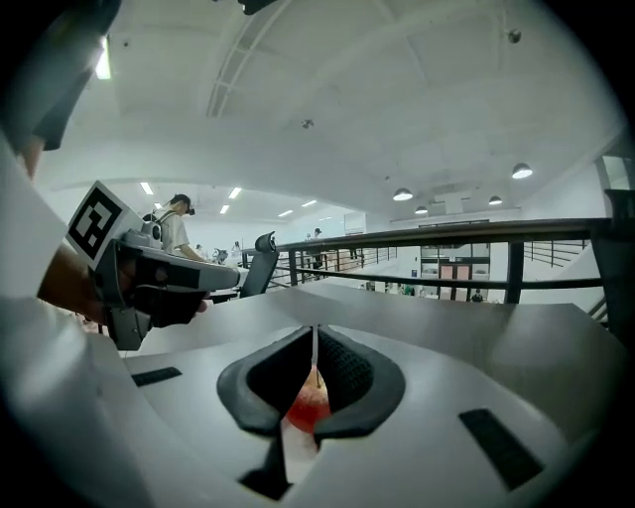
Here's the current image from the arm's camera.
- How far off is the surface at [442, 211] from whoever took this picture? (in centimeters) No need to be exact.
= 472
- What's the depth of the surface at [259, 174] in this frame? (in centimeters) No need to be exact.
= 257
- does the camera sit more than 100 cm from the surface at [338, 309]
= no
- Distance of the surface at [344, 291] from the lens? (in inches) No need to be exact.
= 27
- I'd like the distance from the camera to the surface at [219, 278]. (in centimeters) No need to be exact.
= 14
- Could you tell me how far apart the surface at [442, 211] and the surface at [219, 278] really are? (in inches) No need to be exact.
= 273
